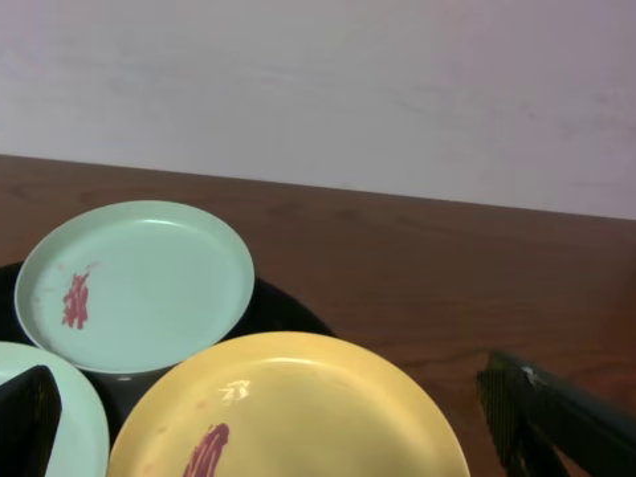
how far left right up down to get on the yellow plate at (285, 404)
Measure in cm.
2 cm right and 14 cm down
